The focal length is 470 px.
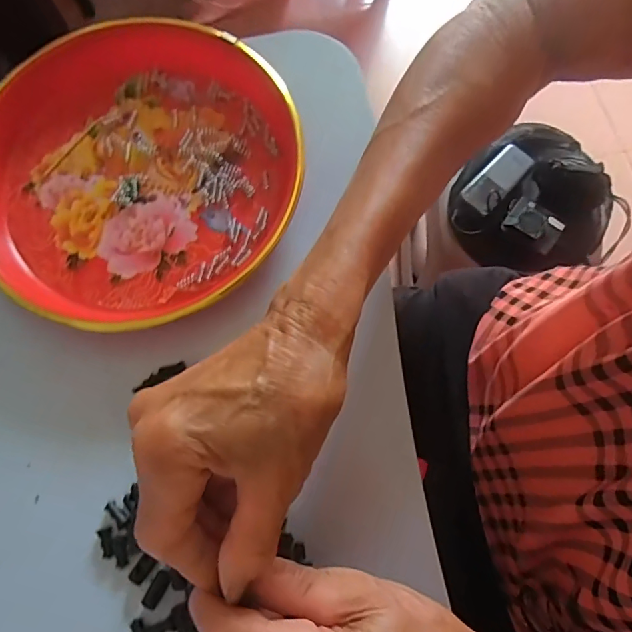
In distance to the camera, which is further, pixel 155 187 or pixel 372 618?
pixel 155 187

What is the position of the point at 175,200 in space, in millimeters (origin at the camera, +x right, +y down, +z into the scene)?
(-97, -79, 320)

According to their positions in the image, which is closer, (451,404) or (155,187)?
(155,187)

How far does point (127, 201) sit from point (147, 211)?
0.015 m

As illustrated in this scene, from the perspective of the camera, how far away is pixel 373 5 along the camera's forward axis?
1.406m

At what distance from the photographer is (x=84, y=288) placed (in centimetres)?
30.3

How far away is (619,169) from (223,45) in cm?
111.6

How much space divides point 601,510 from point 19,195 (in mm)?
405

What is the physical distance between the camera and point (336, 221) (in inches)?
8.59

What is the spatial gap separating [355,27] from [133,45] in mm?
1366

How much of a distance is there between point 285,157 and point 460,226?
46.1cm

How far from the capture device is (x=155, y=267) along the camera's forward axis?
0.308 metres

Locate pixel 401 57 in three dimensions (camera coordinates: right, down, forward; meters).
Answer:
(0.290, -0.879, 1.606)

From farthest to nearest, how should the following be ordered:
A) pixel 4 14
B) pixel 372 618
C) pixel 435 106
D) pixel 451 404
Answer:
pixel 4 14, pixel 451 404, pixel 435 106, pixel 372 618

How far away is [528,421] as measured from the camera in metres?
0.321

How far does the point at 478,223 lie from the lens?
0.713m

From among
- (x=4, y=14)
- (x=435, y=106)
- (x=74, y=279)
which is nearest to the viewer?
(x=435, y=106)

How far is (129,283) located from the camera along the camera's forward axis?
0.304 metres

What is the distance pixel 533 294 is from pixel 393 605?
31.6 centimetres

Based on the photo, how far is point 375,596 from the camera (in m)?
0.195

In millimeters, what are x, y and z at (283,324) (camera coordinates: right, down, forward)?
(-13, 3, 189)

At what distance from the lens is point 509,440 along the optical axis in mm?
349
